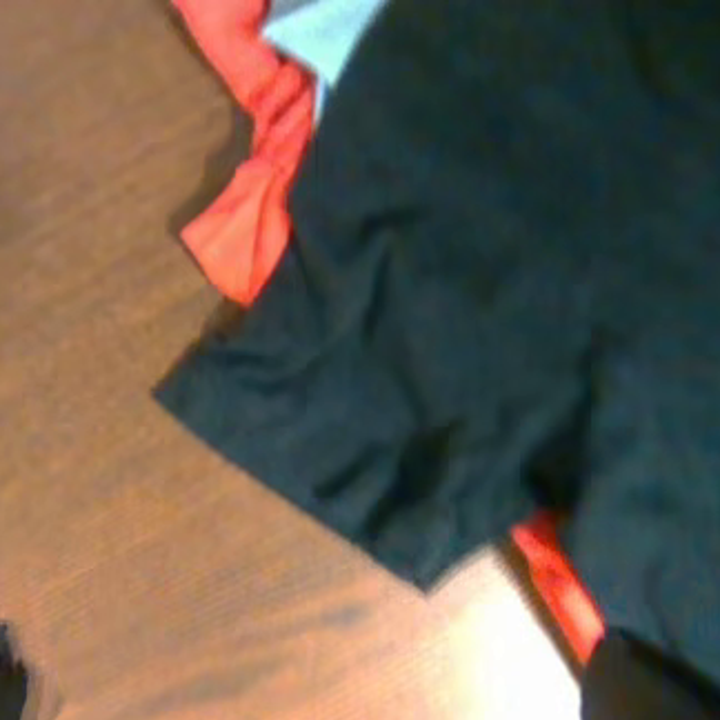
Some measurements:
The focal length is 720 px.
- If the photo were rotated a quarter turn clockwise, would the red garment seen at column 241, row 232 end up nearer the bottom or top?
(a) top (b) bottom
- (a) top
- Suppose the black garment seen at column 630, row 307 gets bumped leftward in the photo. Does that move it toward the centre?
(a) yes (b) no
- (a) yes
